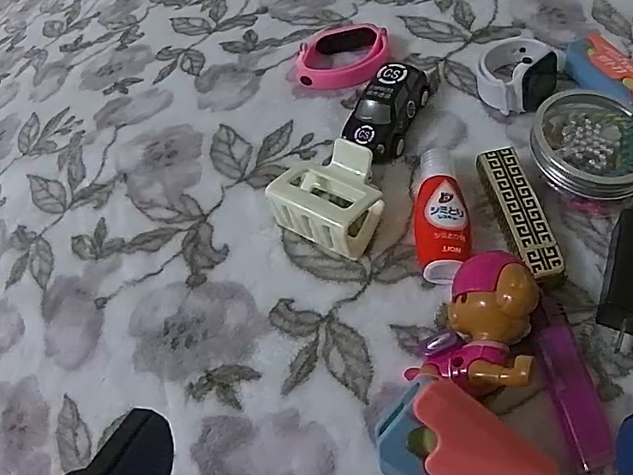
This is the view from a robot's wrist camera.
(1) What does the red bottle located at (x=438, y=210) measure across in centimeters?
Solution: ~2.7cm
